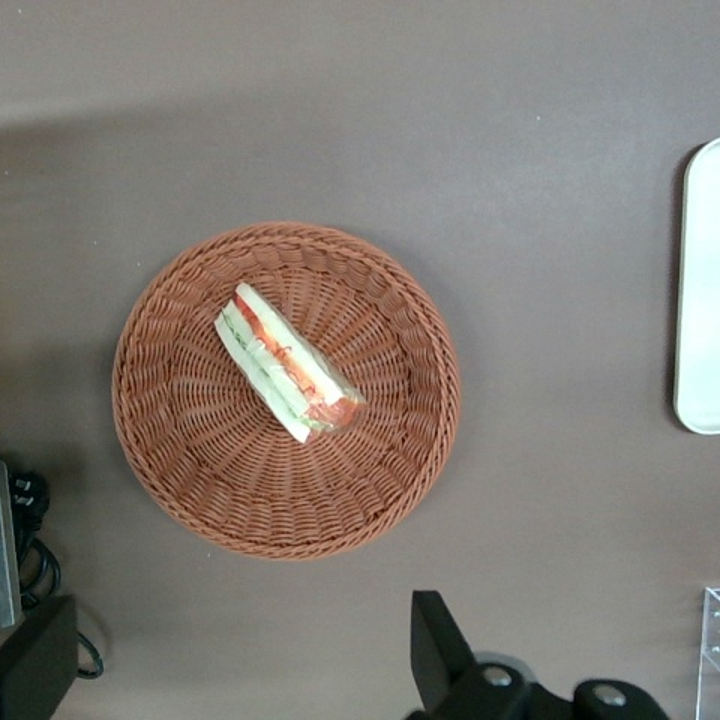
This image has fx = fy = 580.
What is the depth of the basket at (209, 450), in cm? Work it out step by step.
Actual span ≈ 29.3 cm
Opposite edges: (164, 270), (407, 513)
Span in pixels = √((407 − 164)² + (513 − 270)²) = 344 px
Depth = focal length × actual span / span in pixels = 580 × 29.3 / 344 = 49.4 cm
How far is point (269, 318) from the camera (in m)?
0.459
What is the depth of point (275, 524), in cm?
53.8
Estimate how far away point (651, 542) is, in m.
0.576
